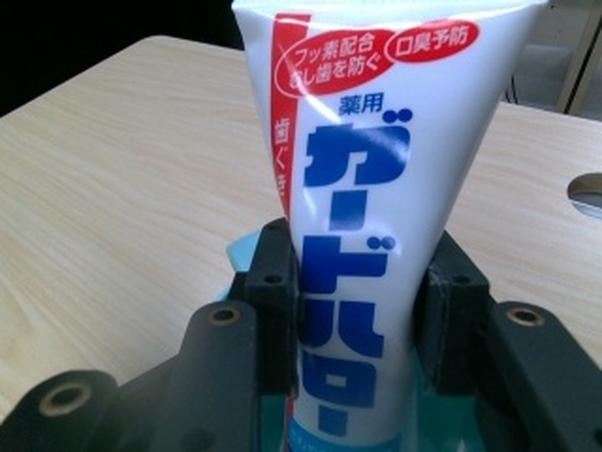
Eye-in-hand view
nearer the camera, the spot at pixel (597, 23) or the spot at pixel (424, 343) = The spot at pixel (424, 343).
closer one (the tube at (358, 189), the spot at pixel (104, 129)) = The tube at (358, 189).
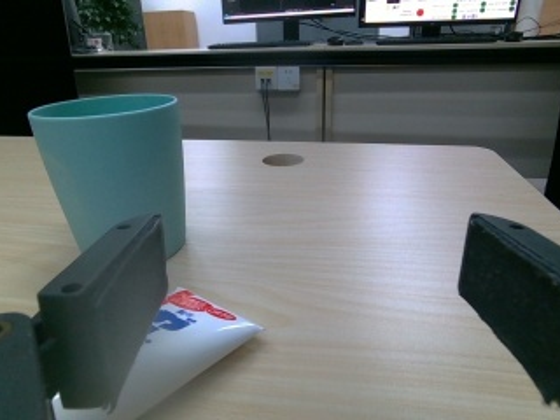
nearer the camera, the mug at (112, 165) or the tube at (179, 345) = The tube.
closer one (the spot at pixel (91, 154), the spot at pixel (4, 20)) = The spot at pixel (91, 154).
